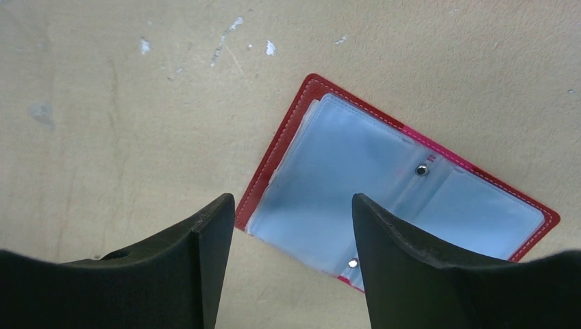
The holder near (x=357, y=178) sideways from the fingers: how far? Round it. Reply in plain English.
The left/right gap between the gripper fingers and the holder near (x=357, y=178) measures 4cm right.
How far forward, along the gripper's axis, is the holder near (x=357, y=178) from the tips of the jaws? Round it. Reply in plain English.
In the gripper's forward direction, the gap from the tips to the holder near (x=357, y=178) measures 2cm.
